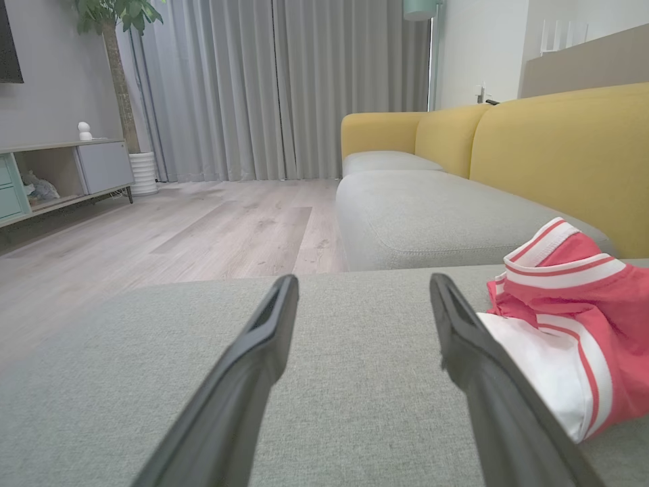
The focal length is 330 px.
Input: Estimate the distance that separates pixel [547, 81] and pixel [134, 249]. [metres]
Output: approx 2.20 metres
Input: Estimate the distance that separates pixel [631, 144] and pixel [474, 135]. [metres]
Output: approx 1.00 metres
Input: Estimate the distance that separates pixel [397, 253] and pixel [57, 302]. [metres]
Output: approx 1.28 metres
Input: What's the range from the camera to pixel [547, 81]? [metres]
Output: The camera is 1.48 metres from pixel [547, 81].
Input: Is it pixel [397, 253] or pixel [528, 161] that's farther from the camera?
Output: Pixel [528, 161], I'd say.
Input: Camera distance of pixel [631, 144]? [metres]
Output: It's 0.68 metres away.
